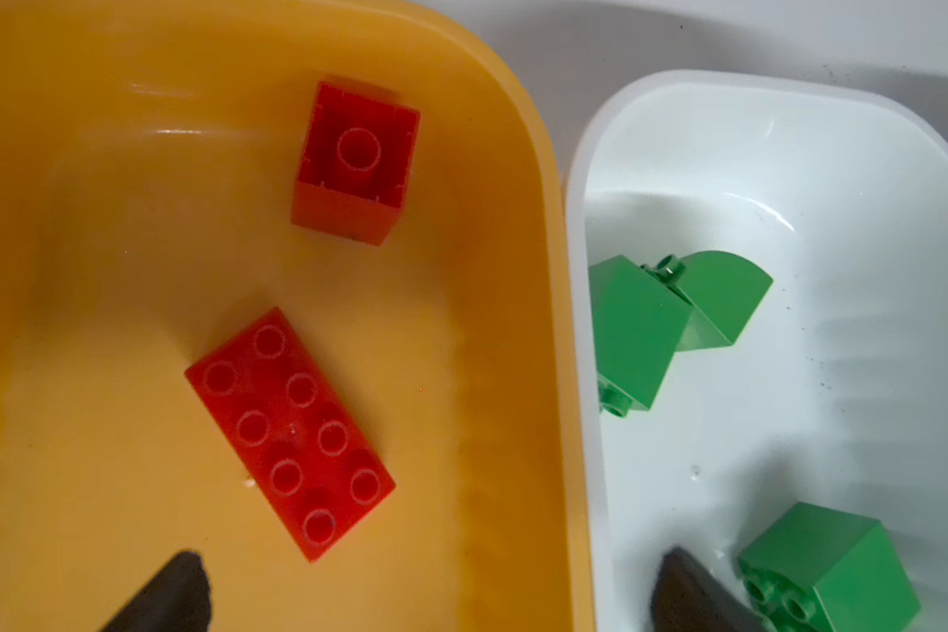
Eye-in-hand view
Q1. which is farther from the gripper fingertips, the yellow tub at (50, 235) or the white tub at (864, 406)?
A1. white tub

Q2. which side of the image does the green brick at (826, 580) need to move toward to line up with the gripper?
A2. left

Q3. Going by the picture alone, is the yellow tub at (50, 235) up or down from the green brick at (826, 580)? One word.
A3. up

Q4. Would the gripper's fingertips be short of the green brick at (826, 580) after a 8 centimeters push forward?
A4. no

